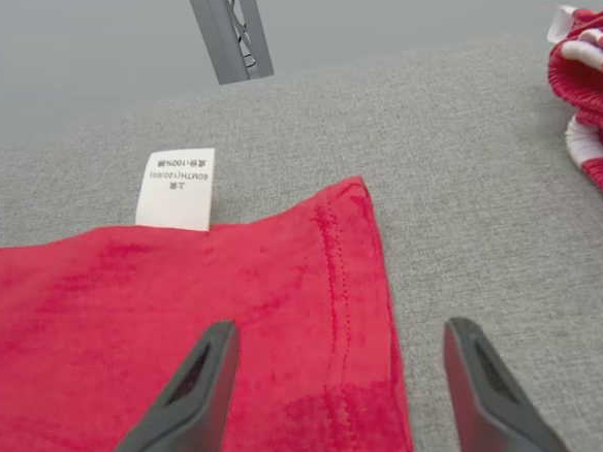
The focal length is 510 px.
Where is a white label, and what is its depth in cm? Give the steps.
Position in the image: (176, 180)
Endpoints: (172, 227), (178, 150)
Size in pixels = √((178 − 172)² + (227 − 150)²) = 77 px
Real size ≈ 2.9 cm
Distance = focal length × real size / size in pixels = 510 × 2.9 / 77 = 19.2 cm
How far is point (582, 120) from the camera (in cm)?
18.2
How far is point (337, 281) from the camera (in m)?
0.16
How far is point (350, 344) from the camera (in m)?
0.14
